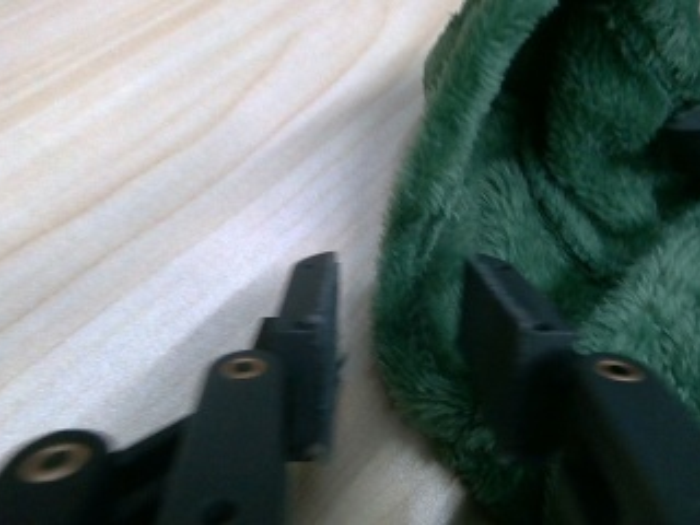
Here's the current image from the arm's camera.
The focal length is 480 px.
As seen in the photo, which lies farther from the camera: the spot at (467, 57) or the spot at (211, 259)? spot at (211, 259)
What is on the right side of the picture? It is a crumpled piece of fuzzy green fabric.
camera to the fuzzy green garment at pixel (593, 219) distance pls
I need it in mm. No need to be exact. 130
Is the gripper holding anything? The gripper's jaws are open with an edge of fuzzy green fabric by the right one, but it doesn't appear to be gripping anything.
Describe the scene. A black gripper with two open jaws is seen over a pale surface with a wood-grain pattern. A bunched-up, fuzzy green cloth lies on the right, partly behind the right jaw. The left side of the surface is mostly bare.
